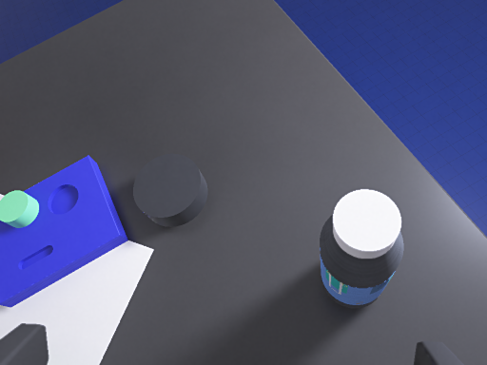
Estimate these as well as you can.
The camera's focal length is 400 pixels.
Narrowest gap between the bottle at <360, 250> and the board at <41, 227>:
15.8 cm
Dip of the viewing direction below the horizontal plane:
62 degrees
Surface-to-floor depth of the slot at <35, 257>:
0.4 cm
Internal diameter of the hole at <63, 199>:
2.8 cm
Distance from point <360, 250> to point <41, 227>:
27.1 cm
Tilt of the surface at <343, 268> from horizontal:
69 degrees
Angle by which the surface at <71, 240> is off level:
0 degrees
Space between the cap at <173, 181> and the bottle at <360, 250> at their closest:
10.7 cm
